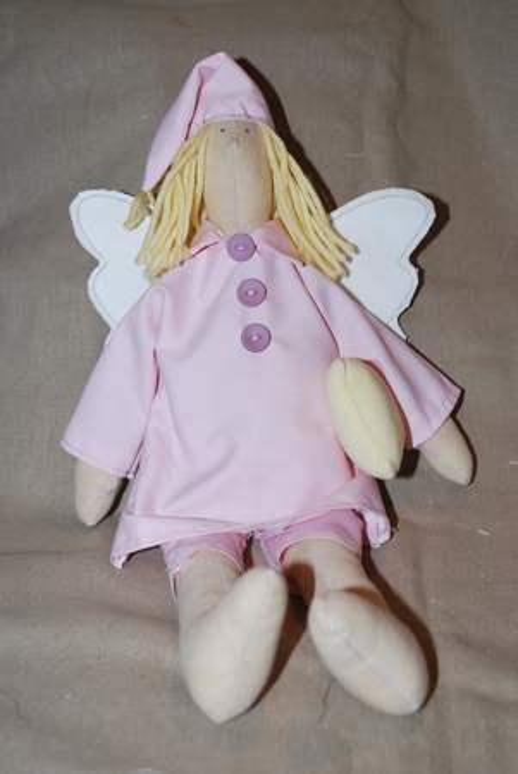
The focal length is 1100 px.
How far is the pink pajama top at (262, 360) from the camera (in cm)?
64.0
